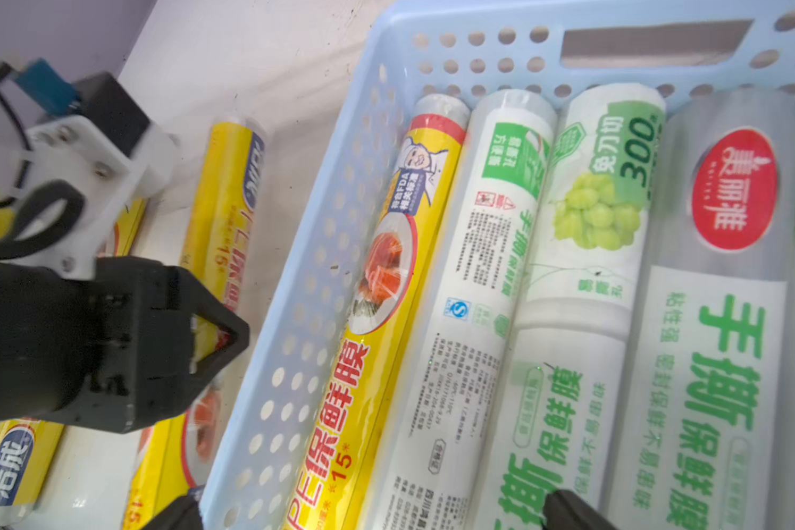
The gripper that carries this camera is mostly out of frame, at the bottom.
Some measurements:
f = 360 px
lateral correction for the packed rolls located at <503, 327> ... right
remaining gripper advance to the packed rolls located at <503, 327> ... 8.6 centimeters
